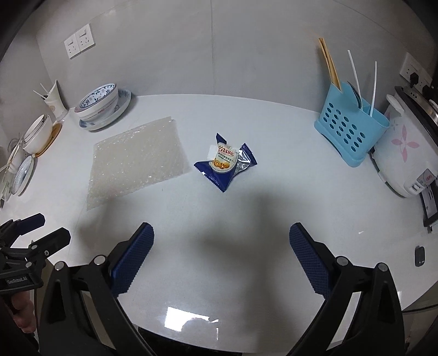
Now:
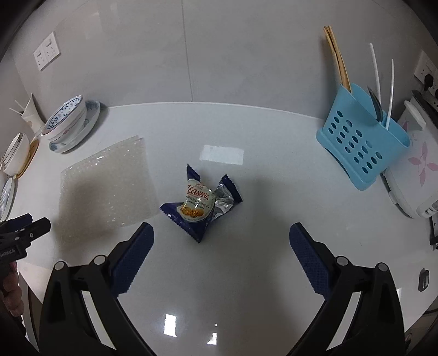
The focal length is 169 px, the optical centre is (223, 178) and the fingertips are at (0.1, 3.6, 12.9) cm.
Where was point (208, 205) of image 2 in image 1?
[233, 160]
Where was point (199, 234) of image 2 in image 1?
[224, 184]
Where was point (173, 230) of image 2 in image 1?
[203, 182]
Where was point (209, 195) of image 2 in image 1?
[234, 153]
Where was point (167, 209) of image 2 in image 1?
[199, 165]
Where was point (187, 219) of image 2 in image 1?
[216, 170]
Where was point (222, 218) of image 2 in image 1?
[241, 174]
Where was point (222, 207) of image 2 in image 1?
[241, 166]
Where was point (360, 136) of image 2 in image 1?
[347, 121]
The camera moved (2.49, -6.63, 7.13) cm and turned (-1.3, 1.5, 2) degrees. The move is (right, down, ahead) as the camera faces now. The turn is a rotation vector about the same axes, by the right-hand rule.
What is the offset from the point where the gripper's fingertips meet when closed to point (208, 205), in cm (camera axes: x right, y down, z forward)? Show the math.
Same point in image 1: (233, 160)
Lens distortion: small
Corrected for the turn = (233, 160) rotated by (1.3, -1.5, -2) degrees = (228, 156)
Shift in y = 156 - 205 = -49 px
Pixels from centre = 156 - 178 = -22 px
Depth = (focal length * move down - pixels from centre * move ahead) / shift = (169 * (-6.63) - (-22) * 7.13) / (-49) = (-1120.47 - (-156.86)) / (-49) = -963.61 / (-49) = 19.7 cm
Right of the camera = (x - centre x) * depth / focal length = (208 - 223) * 19.7 / 169 = -1.7 cm
Down from the camera = (y - centre y) * depth / focal length = (205 - 178) * 19.7 / 169 = 3.1 cm
Offset = (right, down, depth) - fingertips = (-1.7, 3.1, 19.7) - (0.1, 3.6, 12.9) = (-1.8, -0.5, 6.8) cm
Is that point where the fingertips would close? no
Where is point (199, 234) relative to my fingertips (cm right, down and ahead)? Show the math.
Same point in image 1: (224, 184)
Lens distortion: small
Corrected for the turn = (224, 184) rotated by (1.3, -1.5, -2) degrees = (220, 180)
Shift in y = 180 - 234 = -54 px
Pixels from centre = 180 - 178 = 2 px
Depth = (focal length * move down - pixels from centre * move ahead) / shift = (169 * (-6.63) - 2 * 7.13) / (-54) = (-1120.47 - 14.26) / (-54) = -1134.73 / (-54) = 21.0 cm
Right of the camera ~ -3.1 cm
Down from the camera ~ 7.3 cm
Offset = (right, down, depth) - fingertips = (-3.1, 7.3, 21.0) - (0.1, 3.6, 12.9) = (-3.2, 3.7, 8.1) cm
Is that point where the fingertips would close? no
